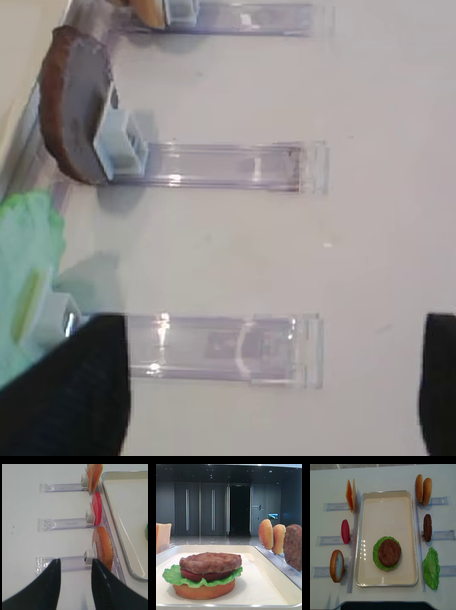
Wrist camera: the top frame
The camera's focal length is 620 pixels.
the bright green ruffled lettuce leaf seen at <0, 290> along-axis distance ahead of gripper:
13.6 centimeters
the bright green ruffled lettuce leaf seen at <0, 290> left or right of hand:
left
